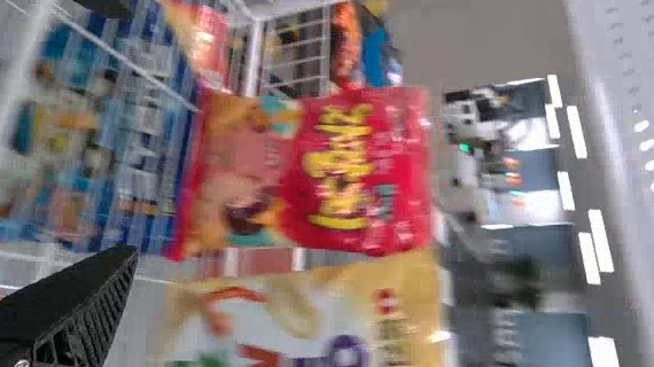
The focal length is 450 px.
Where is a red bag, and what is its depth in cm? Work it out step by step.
Location: (334, 169)
Endpoints: (185, 174), (429, 171)
Size in pixels = √((429 - 185)² + (174 - 171)²) = 244 px
Real size ≈ 21.6 cm
Distance = focal length × real size / size in pixels = 450 × 21.6 / 244 = 39.8 cm
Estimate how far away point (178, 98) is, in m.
0.455
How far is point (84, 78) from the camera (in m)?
0.451
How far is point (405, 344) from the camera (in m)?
0.302
